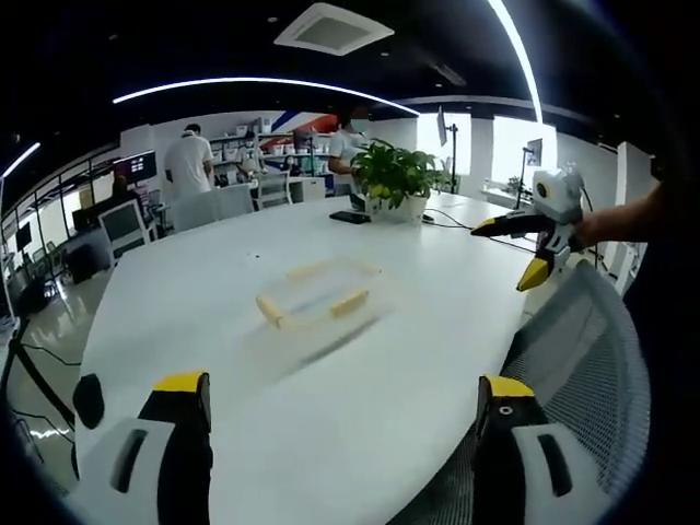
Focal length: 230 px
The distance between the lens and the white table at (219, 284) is 0.5 m.
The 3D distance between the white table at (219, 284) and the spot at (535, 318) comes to 0.6 m.
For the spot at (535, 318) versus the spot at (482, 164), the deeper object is the spot at (482, 164).
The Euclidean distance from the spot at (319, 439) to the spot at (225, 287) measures 0.4 m.
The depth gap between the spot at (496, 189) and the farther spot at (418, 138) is 2.4 m.
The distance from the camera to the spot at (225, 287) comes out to 0.4 m.
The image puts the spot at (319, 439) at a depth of 0.2 m.
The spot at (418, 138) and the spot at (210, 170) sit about 5.4 m from each other.
